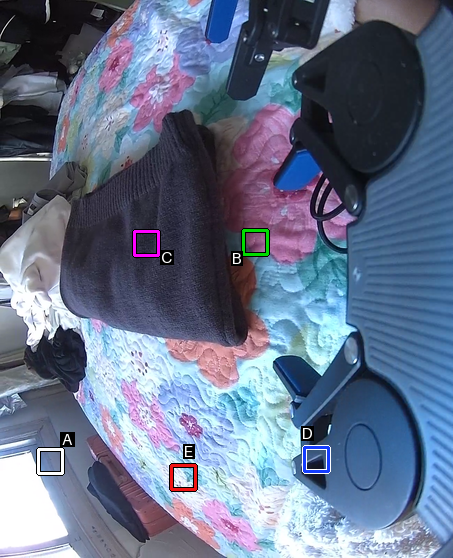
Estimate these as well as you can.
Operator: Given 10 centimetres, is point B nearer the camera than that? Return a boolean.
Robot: False
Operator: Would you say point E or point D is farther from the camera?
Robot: Point E.
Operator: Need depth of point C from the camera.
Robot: 27.5 centimetres.
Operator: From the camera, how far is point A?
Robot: 87.2 centimetres.
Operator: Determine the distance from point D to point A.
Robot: 148.9 centimetres.
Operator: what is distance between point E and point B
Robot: 46.2 centimetres.
